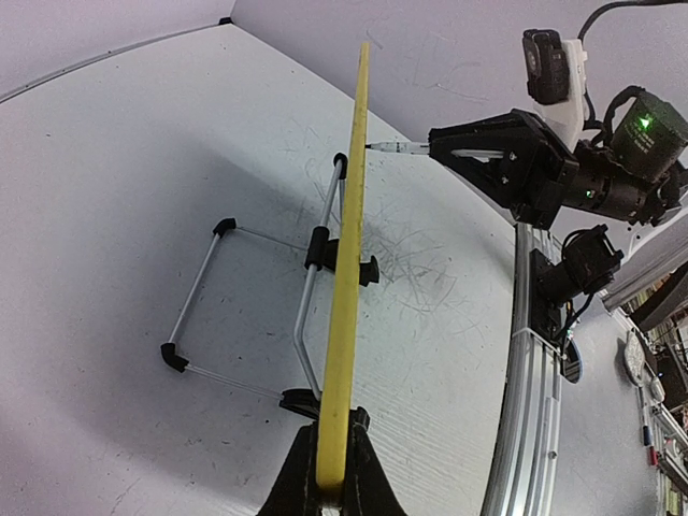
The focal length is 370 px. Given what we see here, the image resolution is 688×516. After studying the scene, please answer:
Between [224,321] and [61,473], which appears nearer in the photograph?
[61,473]

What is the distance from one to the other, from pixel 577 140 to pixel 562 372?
0.384m

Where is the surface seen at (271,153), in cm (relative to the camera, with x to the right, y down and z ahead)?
(-8.0, -12.3, 44.5)

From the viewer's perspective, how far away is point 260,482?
23.2 centimetres

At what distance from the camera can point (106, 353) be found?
232 millimetres

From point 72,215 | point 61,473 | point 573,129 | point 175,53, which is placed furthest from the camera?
point 175,53

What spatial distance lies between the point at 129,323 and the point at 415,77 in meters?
0.602

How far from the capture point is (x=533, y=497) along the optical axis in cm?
31.0

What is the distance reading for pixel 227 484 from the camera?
220 mm

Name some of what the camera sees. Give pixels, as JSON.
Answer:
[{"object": "wire stand", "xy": [247, 312]}]

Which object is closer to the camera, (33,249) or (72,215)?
(33,249)

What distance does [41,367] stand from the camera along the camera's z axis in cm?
19.9

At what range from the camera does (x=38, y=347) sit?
0.672 feet

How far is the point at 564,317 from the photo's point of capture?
0.533 metres

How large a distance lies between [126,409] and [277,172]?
30.8 cm

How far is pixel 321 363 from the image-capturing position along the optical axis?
1.033 ft

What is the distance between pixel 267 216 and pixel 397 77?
16.42 inches

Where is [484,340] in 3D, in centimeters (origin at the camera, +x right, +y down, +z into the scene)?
(19.1, 11.4, 43.2)
